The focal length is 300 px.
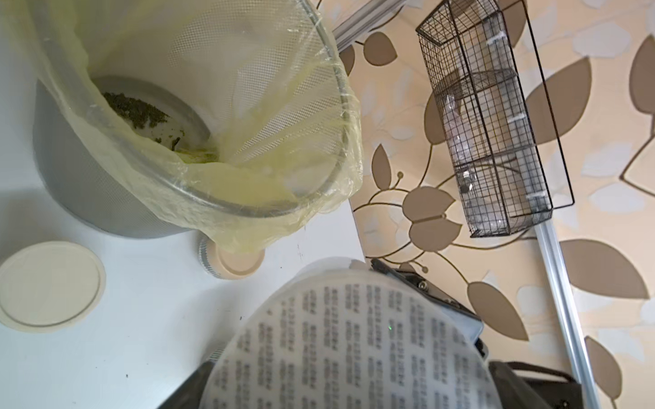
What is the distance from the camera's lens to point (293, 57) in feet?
1.24

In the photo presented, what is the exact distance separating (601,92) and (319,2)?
552mm

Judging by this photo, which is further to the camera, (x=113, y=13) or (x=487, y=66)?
(x=487, y=66)

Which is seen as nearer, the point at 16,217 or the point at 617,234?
the point at 16,217

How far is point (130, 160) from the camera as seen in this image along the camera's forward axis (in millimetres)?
190

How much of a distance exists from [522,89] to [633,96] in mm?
160

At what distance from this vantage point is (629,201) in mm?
460

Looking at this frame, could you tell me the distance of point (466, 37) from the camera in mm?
563

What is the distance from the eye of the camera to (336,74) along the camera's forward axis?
361 millimetres

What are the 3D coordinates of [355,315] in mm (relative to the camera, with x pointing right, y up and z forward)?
(7, -25, 71)

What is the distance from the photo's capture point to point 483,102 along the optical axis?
0.56 metres

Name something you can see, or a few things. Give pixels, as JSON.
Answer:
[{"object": "grey mesh bin", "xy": [72, 189]}, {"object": "silver-white dotted lid", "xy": [343, 382]}]

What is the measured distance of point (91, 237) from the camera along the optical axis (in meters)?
0.40

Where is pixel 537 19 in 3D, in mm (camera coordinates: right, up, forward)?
(376, 309, 508)

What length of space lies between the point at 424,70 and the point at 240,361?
70.9 centimetres

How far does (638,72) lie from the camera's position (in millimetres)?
433

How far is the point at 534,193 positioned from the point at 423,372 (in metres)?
0.59

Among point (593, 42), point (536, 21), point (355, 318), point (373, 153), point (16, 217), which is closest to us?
point (355, 318)
